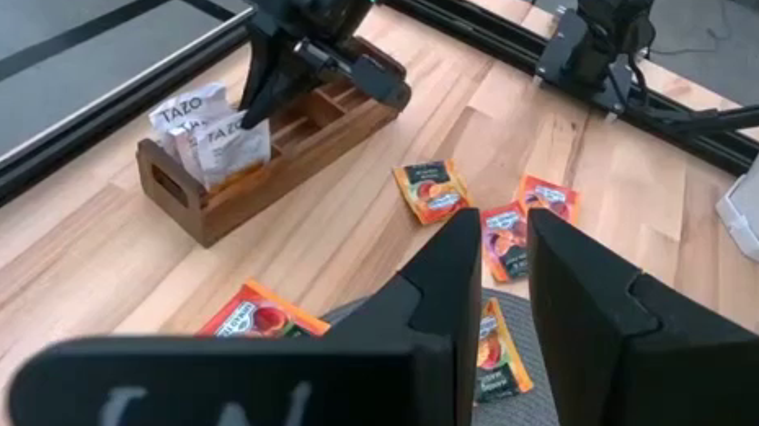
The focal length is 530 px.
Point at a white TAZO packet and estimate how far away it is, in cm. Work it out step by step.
Pixel: (234, 149)
Edges: (199, 160), (268, 131)
Size in pixels = √((268 − 199)² + (160 − 131)²) = 75 px
Actual size ≈ 6.1 cm
Distance = focal length × actual size / size in pixels = 530 × 6.1 / 75 = 43.1 cm
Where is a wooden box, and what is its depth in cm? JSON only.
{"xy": [335, 116], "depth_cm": 50.0}
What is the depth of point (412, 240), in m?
0.472
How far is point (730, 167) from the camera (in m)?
0.682
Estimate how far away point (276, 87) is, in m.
0.394
